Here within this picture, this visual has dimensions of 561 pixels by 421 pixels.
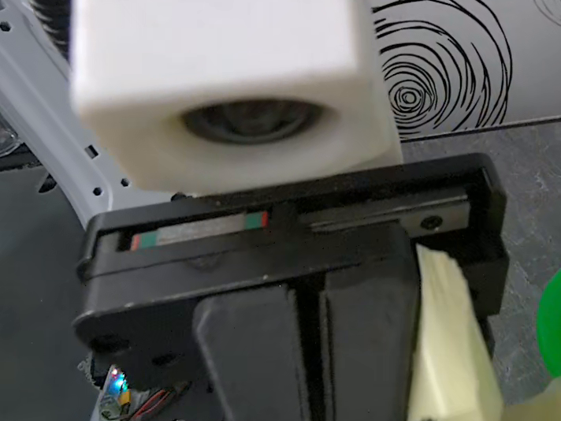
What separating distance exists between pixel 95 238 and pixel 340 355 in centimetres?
6.1

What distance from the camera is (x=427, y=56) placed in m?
0.67

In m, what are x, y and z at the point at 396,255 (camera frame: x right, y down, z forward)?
(0.025, 0.009, 0.113)

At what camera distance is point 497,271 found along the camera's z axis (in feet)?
0.46

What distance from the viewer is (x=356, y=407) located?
104 mm

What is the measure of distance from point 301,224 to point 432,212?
0.107ft

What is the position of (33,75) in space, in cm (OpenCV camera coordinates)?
(-15.4, -8.7, 40.3)

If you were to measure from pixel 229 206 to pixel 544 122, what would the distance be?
693 millimetres

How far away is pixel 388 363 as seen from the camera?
0.344 ft

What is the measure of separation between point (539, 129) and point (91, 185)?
0.51m

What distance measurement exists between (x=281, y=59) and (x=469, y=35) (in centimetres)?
66.0

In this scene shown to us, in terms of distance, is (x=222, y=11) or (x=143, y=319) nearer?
(x=222, y=11)

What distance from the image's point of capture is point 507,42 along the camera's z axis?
0.64 m

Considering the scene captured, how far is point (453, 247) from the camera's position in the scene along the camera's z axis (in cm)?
14.2

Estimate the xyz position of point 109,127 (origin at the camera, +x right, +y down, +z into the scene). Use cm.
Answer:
(-2.0, -1.0, 7.3)

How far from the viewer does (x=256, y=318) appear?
0.11 meters

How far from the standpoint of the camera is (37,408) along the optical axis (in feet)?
1.84

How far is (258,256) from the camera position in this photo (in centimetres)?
12.1

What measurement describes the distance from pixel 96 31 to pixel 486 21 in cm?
66.3
